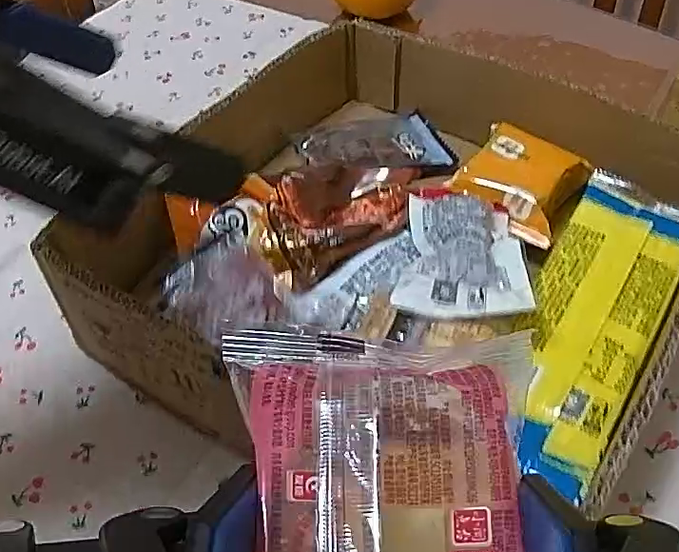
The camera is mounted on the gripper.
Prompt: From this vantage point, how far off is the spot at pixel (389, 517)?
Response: I'd say 4.9 inches.

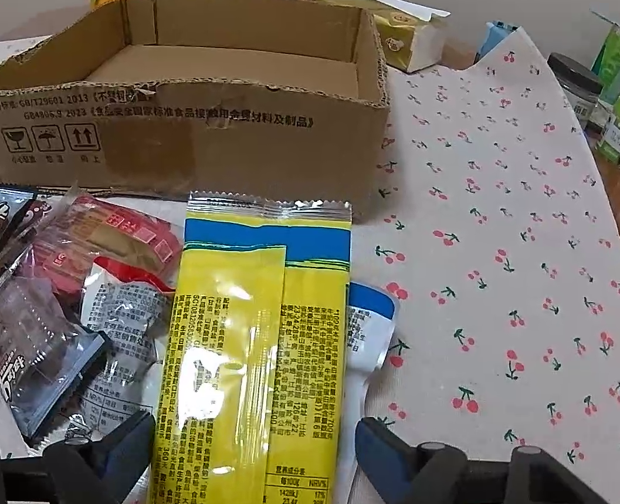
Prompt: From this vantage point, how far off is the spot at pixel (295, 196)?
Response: I'd say 9.7 inches.

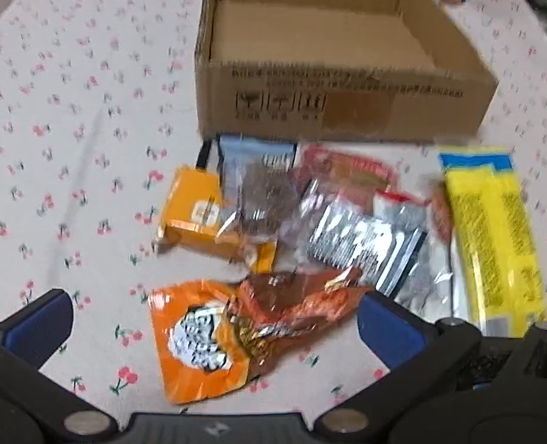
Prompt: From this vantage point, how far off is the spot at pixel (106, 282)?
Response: I'd say 10.5 inches.

